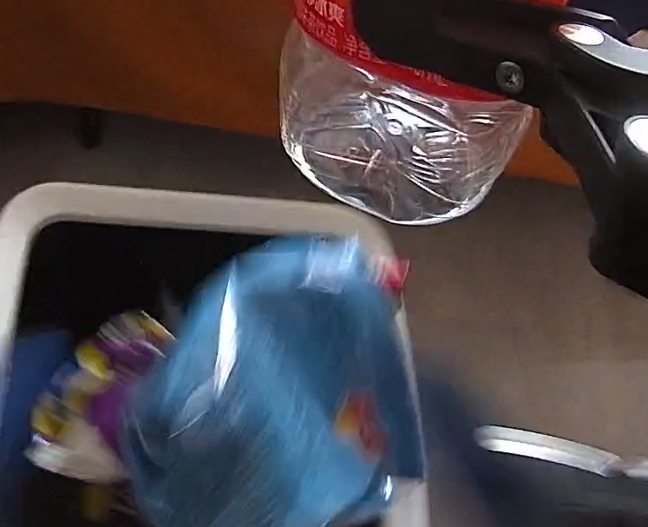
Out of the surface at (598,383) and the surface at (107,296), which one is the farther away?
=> the surface at (598,383)
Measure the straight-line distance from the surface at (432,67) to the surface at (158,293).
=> 27.9 centimeters
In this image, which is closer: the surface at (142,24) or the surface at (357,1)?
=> the surface at (357,1)
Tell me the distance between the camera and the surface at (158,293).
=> 33.6 centimeters
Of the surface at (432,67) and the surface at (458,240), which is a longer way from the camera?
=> the surface at (458,240)
